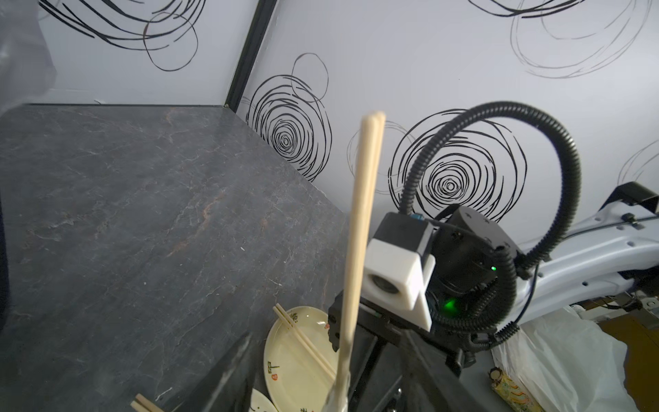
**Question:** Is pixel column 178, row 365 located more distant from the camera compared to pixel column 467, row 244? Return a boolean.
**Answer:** true

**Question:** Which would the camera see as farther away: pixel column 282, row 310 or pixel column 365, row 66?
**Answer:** pixel column 365, row 66

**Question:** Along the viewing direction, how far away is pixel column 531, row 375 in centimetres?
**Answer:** about 54.5 centimetres

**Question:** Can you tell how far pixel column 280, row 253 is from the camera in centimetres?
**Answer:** about 44.7 centimetres

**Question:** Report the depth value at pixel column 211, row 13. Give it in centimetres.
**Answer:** about 53.2 centimetres

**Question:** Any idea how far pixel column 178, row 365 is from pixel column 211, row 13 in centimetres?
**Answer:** about 65.6 centimetres

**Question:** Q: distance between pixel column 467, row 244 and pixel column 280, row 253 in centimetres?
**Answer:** about 33.6 centimetres

